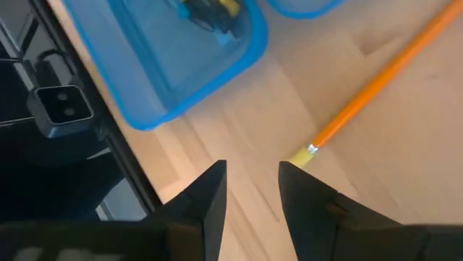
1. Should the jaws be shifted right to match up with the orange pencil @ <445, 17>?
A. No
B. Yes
B
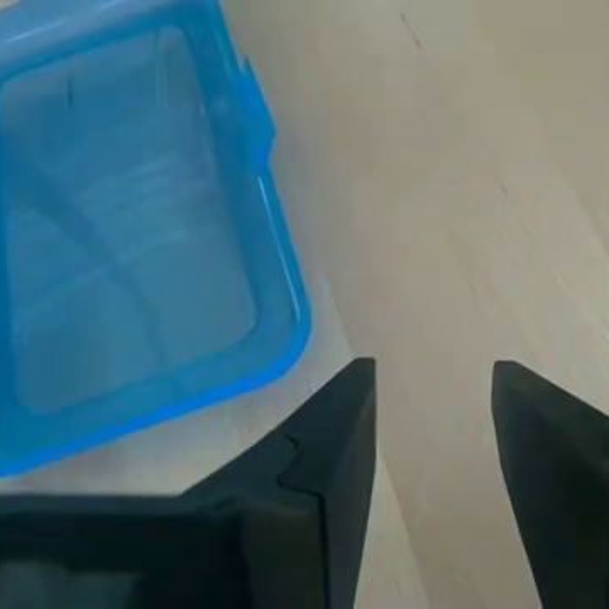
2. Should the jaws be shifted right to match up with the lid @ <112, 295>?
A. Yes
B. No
B
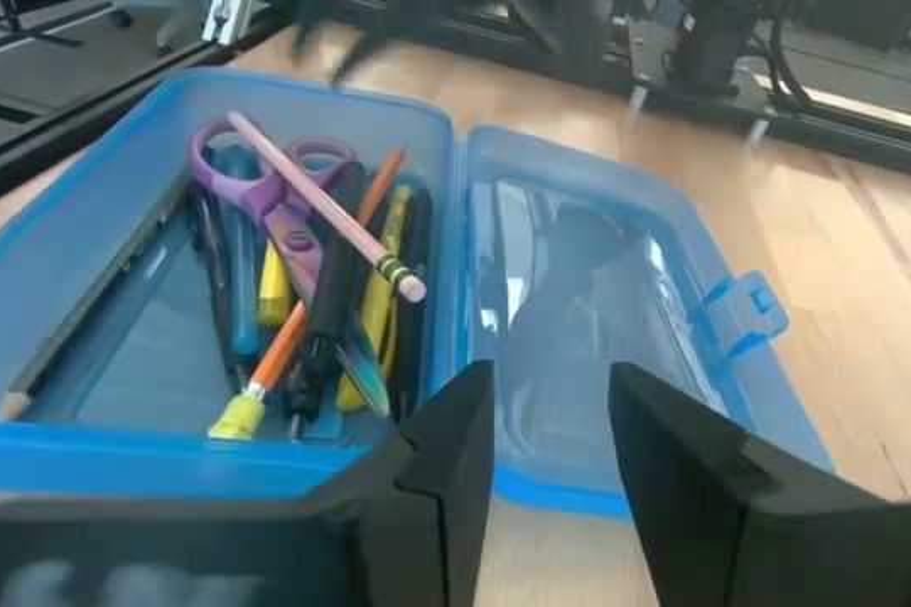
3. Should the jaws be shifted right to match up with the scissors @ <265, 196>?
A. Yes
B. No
B
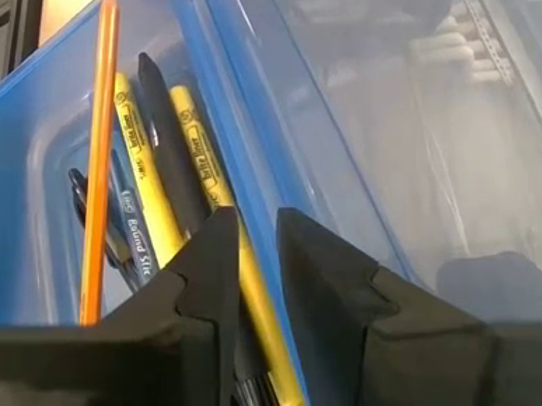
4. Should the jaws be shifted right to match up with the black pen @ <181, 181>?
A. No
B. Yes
A
